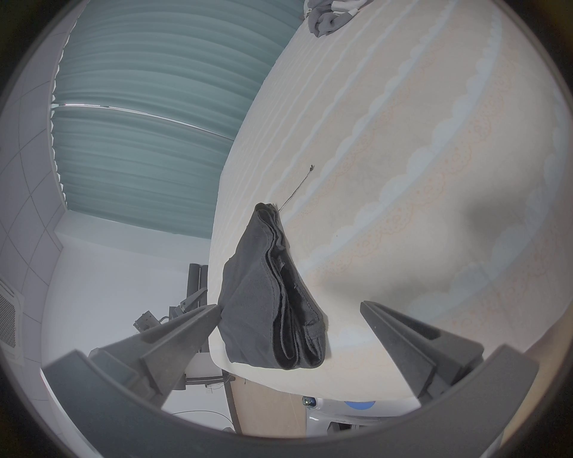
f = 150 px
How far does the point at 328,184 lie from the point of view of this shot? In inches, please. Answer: Its depth is about 6.1 in.
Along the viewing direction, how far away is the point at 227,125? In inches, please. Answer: It's roughly 49.8 in from the lens.
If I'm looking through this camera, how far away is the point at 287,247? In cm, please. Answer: Roughly 19.2 cm from the viewpoint.
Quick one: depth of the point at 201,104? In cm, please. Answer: Estimated at 103.9 cm.
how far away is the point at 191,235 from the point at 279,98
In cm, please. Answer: About 242.7 cm, straight-line.
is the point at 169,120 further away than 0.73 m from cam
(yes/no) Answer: Yes
